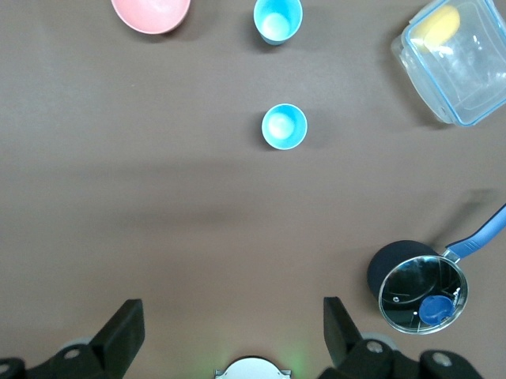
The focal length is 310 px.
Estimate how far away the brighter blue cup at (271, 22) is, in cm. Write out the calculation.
Physical size ≈ 7.8 cm
Endpoints: (254, 22), (300, 22)
Size in pixels = 300 − 254 = 46 px
Distance from the camera = focal length × physical size / size in pixels = 310 × 7.8 / 46 = 52.6 cm
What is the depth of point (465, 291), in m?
0.592
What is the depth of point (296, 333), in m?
0.708
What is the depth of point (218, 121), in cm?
60.1
